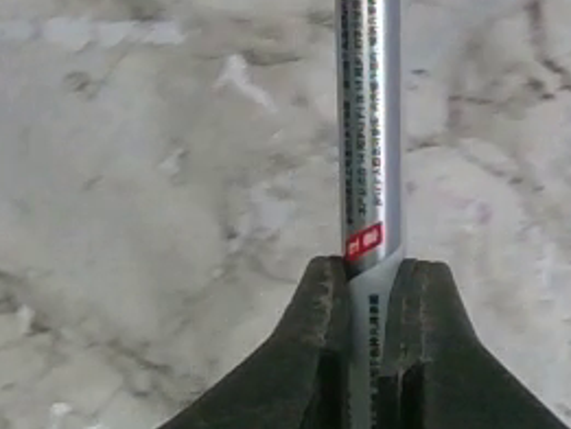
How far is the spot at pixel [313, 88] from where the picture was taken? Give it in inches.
The camera is 9.3 inches from the spot at pixel [313, 88].
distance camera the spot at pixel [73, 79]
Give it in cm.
24.0 centimetres from the camera.
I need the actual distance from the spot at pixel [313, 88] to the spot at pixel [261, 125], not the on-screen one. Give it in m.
It comes to 0.016 metres.
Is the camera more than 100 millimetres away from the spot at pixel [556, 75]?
Yes
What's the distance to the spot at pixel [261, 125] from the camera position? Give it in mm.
Approximately 237 millimetres.
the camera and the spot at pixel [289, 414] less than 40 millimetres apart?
No
